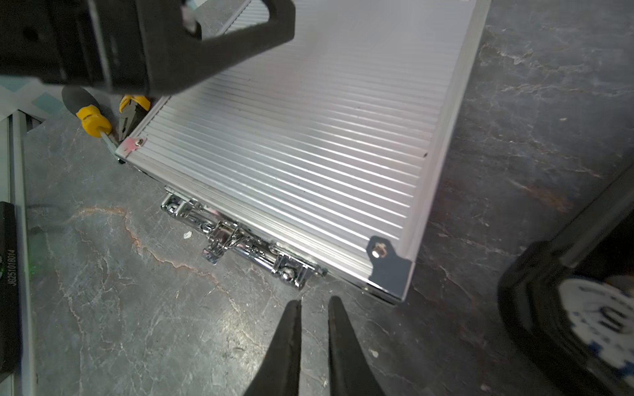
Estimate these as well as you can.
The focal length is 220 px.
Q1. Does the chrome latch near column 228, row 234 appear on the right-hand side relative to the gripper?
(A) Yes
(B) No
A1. B

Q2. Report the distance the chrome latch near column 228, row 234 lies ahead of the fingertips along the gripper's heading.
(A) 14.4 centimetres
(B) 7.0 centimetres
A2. B

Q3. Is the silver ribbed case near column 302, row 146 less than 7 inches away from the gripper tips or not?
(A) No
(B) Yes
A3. B

